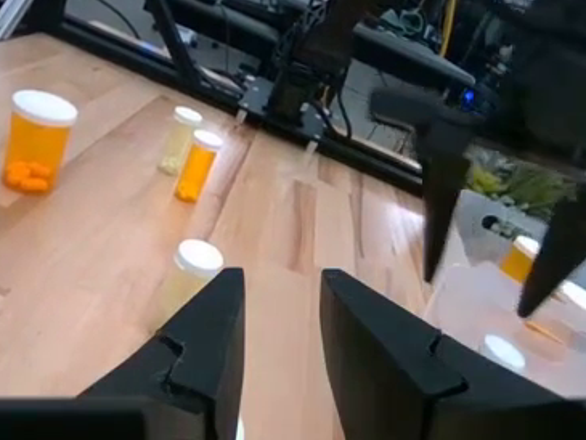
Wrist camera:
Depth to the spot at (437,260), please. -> 30.9cm
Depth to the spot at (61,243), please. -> 34.9cm
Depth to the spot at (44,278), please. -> 31.4cm
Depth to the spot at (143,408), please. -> 3.5cm
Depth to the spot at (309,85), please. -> 73.1cm
